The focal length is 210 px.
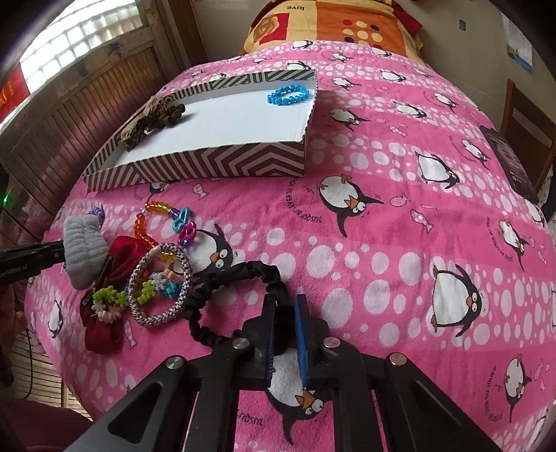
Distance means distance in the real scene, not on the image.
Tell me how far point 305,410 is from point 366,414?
68 millimetres

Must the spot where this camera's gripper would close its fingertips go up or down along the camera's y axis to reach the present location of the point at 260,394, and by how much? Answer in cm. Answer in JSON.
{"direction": "down", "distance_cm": 4.9}

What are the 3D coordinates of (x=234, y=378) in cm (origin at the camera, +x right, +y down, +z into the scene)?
(-1.5, 4.4, 6.1)

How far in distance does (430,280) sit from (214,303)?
14.7 cm

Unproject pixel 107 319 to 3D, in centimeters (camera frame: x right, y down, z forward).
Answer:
(-13.3, 5.6, 11.9)

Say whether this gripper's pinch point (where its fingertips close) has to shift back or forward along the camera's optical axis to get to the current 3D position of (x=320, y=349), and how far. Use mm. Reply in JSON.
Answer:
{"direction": "back", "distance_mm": 53}

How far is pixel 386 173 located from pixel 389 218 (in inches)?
2.15

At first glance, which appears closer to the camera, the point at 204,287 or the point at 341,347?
the point at 341,347

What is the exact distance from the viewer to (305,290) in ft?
0.428

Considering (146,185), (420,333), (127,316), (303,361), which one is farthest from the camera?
(146,185)

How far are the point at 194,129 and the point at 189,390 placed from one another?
0.993ft

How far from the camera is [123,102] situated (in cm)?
42.8

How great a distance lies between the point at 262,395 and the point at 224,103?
0.378 metres

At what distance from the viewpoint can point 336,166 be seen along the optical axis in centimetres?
18.0

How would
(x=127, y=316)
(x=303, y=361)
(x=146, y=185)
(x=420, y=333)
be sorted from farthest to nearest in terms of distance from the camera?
(x=146, y=185) → (x=127, y=316) → (x=420, y=333) → (x=303, y=361)

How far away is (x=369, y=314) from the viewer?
117 millimetres

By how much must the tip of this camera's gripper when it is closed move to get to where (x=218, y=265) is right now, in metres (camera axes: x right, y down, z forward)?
(-0.045, -0.023, 0.018)

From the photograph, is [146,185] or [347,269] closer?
[347,269]

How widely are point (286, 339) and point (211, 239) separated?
0.093 metres

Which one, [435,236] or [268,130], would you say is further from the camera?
[268,130]

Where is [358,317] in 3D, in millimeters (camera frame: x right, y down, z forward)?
(47, 42, 117)

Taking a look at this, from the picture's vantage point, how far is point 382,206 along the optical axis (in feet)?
0.499

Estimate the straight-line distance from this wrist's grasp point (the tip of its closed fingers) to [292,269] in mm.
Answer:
25

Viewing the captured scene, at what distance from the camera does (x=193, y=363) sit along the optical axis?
0.228 feet

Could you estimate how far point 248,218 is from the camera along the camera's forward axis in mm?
164

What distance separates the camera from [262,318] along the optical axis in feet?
0.324

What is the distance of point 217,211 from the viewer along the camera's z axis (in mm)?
171
